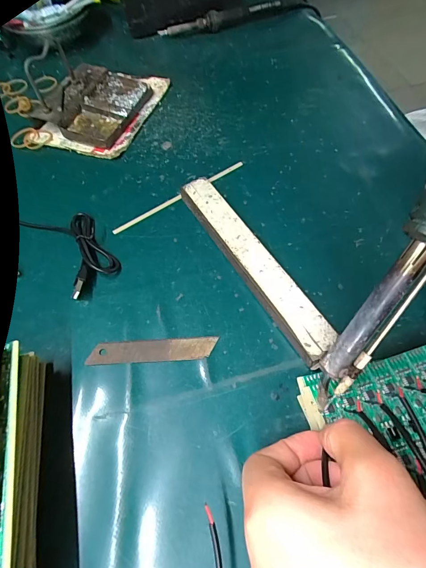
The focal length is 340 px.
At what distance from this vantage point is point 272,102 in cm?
40.2

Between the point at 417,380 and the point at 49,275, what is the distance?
29.7cm

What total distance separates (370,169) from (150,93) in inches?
11.03

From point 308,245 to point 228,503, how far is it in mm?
206

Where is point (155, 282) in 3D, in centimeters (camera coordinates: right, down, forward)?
(-4.9, -0.1, 28.8)

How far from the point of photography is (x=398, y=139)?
0.362 meters

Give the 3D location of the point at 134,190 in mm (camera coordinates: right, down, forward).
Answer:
(-81, -96, 346)

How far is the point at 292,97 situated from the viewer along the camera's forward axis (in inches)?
15.76

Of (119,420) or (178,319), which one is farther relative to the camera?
(178,319)

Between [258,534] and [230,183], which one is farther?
[230,183]

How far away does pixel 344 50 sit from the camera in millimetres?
437

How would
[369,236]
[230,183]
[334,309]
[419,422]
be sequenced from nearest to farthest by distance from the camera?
1. [419,422]
2. [334,309]
3. [369,236]
4. [230,183]

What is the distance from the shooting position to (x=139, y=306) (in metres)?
0.278

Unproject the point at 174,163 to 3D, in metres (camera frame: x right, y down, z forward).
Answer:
(-0.041, -0.130, 0.361)

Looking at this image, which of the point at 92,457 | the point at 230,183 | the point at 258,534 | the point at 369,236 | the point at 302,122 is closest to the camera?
the point at 258,534

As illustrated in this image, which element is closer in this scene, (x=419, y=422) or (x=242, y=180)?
(x=419, y=422)

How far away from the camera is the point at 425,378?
0.210 m

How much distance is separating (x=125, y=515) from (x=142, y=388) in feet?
0.251

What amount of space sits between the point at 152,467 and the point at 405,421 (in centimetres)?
15.9

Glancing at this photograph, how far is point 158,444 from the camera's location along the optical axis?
22.4 centimetres

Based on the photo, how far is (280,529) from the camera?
0.129 m

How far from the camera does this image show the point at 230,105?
1.332 ft

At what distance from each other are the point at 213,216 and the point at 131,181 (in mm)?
112
